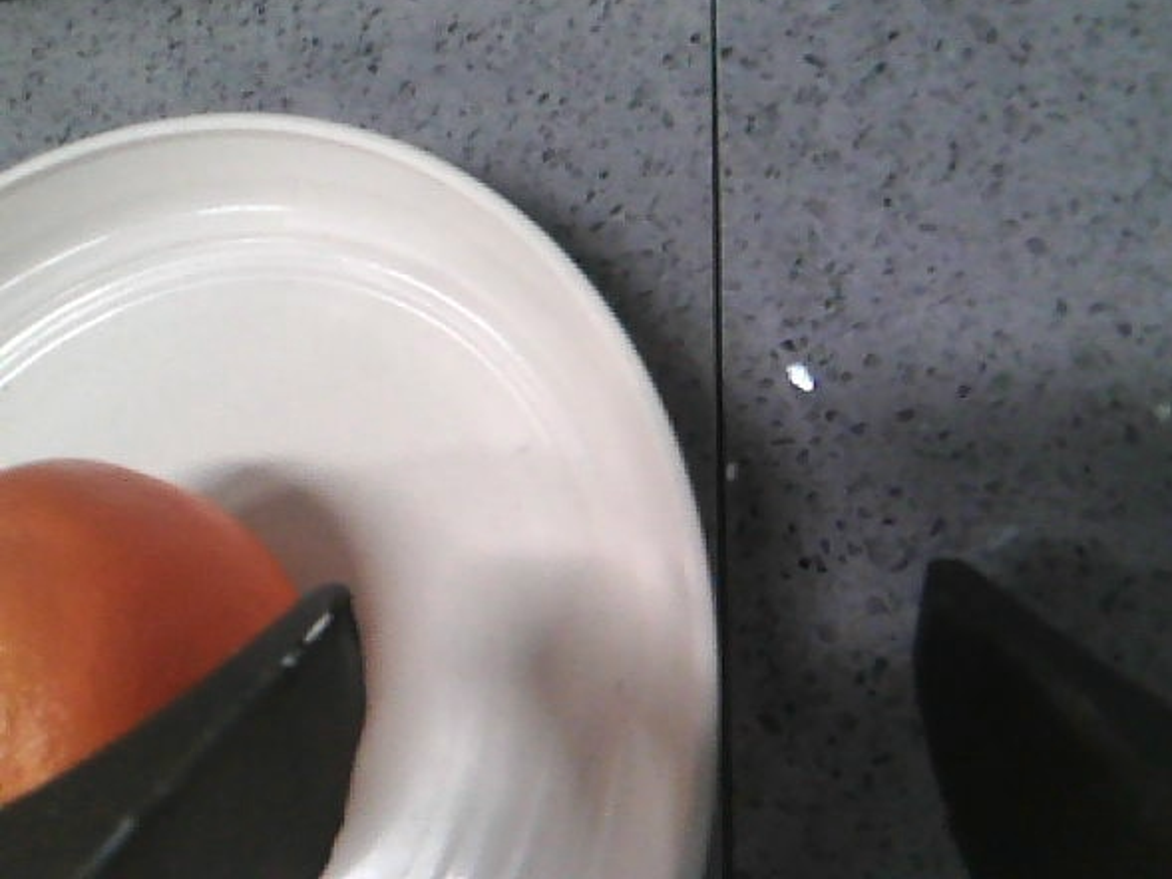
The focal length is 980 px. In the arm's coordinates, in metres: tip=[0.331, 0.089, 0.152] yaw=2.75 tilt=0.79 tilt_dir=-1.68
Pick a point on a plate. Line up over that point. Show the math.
Plate: at (285, 317)
Going straight down, the gripper lands at: (676, 656)
Gap right in the picture ≈ -0.078 m
Gap up in the picture ≈ 0.067 m
Picture right, in the arm's axes = (cos(yaw), sin(yaw)) = (cos(2.75), sin(2.75)) = (-0.924, 0.382)
Picture up, in the arm's axes = (-sin(yaw), cos(yaw)) = (-0.382, -0.924)
Move = gap right * picture right + gap up * picture up = -0.078 * (-0.924, 0.382) + 0.067 * (-0.382, -0.924) = (0.046, -0.092) m
New position = tip + move = (0.331, 0.089) + (0.046, -0.092) = (0.377, -0.003) m
Distance to move = sqrt(0.046^2 + (-0.092)^2) = 0.103 m
Already lined up (within 0.02 m)? 0.103 >= 0.02, so no
